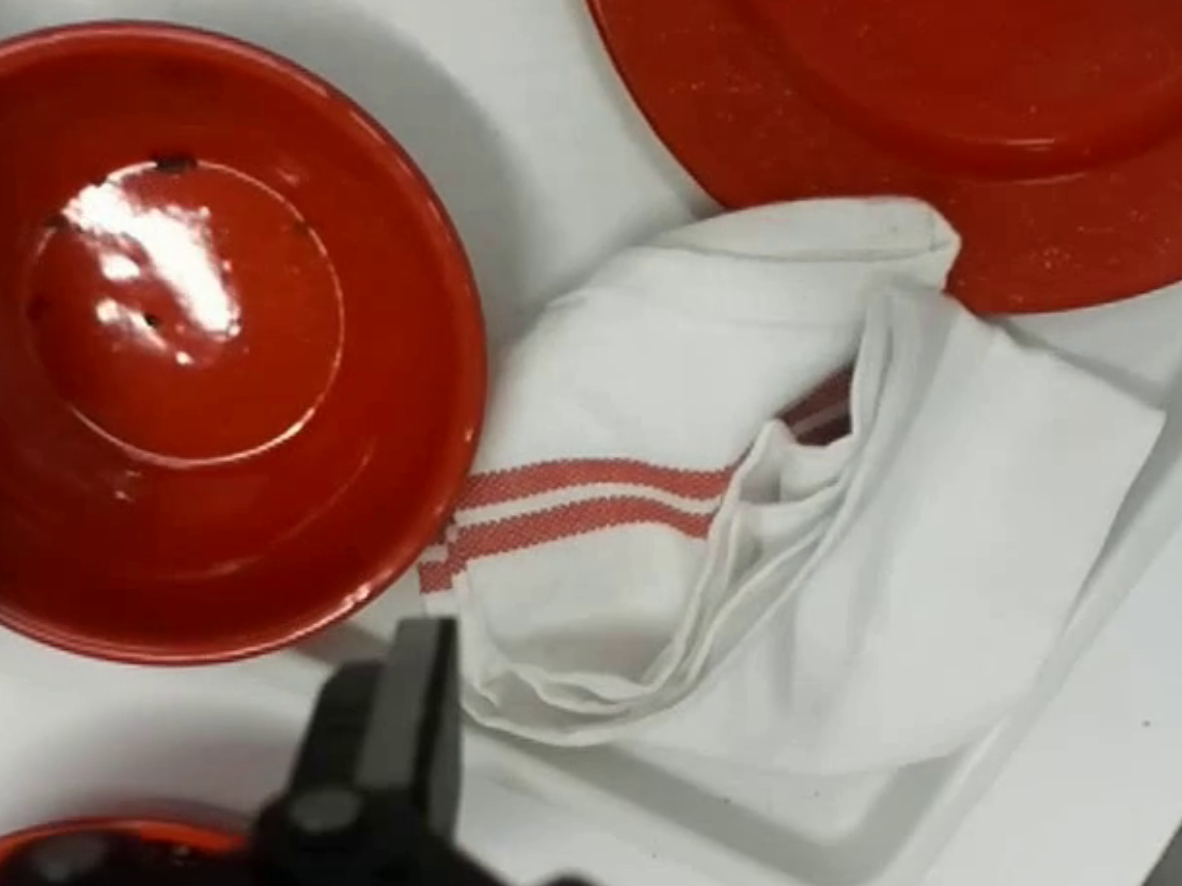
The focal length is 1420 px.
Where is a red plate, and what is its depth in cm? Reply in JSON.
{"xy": [1057, 39], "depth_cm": 38.9}
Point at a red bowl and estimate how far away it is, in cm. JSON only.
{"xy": [178, 348], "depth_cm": 40.4}
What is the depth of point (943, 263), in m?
0.358
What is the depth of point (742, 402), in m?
0.378
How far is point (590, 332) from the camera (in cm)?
37.9
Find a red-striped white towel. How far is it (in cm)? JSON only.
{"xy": [835, 514], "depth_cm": 36.7}
